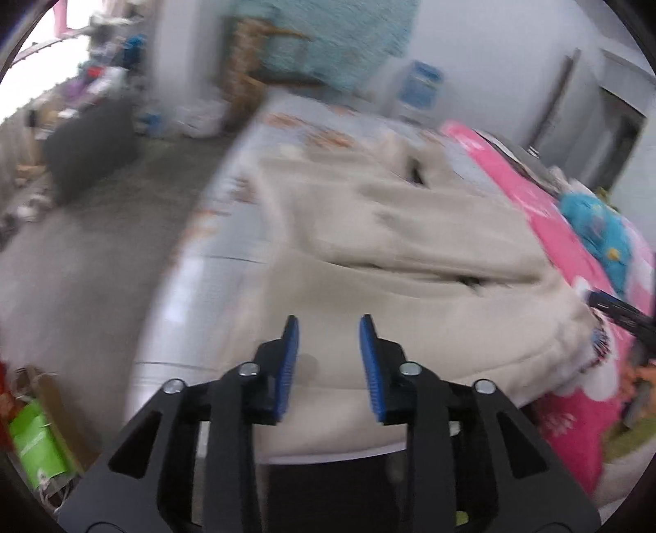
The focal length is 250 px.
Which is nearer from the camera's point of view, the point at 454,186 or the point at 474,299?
the point at 474,299

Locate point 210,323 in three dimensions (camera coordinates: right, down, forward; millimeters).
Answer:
(-89, 46, 170)

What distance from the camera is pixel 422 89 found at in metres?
1.502

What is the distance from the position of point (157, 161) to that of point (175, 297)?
129.0 cm

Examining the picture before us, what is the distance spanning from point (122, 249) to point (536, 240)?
3.918ft

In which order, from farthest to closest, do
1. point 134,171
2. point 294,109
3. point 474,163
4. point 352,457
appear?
point 134,171 → point 474,163 → point 294,109 → point 352,457

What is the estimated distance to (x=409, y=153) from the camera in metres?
0.380

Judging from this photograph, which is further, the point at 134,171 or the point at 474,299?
the point at 134,171

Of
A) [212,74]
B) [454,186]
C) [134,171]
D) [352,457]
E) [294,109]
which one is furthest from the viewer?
[212,74]

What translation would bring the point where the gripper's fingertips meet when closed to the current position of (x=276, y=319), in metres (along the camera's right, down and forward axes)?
(-0.037, 0.005, 0.039)

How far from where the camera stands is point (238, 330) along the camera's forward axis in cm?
16.8

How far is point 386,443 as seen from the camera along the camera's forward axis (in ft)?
0.433

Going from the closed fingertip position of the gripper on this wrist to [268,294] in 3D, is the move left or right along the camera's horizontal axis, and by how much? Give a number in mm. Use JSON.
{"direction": "left", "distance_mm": 44}

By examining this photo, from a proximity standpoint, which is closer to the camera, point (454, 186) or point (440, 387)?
point (440, 387)

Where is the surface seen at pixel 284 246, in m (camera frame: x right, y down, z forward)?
(-0.037, -0.013, 0.204)

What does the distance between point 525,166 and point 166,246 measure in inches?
51.37

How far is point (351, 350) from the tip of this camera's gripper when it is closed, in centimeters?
5.3

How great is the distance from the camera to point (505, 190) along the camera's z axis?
1.813 feet

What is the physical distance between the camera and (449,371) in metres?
0.177

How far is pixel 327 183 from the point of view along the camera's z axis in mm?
281

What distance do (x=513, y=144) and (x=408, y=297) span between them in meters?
0.958

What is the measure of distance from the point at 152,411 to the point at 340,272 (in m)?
0.168

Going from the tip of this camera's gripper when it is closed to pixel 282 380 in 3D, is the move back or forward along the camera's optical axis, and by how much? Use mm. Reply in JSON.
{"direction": "back", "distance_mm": 55}

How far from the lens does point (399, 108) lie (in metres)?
1.690

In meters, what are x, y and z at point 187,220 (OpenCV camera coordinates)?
(-0.544, -0.157, 0.846)

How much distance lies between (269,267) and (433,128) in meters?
2.284

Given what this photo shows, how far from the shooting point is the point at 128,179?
0.904m
